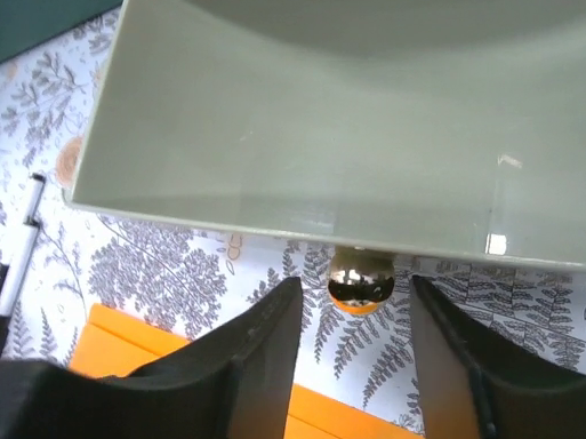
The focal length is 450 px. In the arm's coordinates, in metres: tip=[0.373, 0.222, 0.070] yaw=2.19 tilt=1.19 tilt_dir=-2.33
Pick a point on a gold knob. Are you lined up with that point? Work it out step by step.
Gold knob: pixel (360, 273)
Going straight down, the gripper lands at: (355, 287)
Error right in the picture ≈ 0.007 m
Error up in the picture ≈ 0.003 m
Picture right, in the arm's axes = (cos(yaw), sin(yaw)) = (cos(2.19), sin(2.19)) = (-0.580, 0.814)
Picture up, in the arm's axes = (-sin(yaw), cos(yaw)) = (-0.814, -0.580)
Move = error right * picture right + error up * picture up = 0.007 * (-0.580, 0.814) + 0.003 * (-0.814, -0.580) = (-0.007, 0.004) m
Goal = tip + move = (0.373, 0.222) + (-0.007, 0.004) = (0.366, 0.226) m
Length of the move = sqrt((-0.007)^2 + 0.004^2) = 0.008 m
Lined up (within 0.02 m)? 0.008 < 0.02, so yes
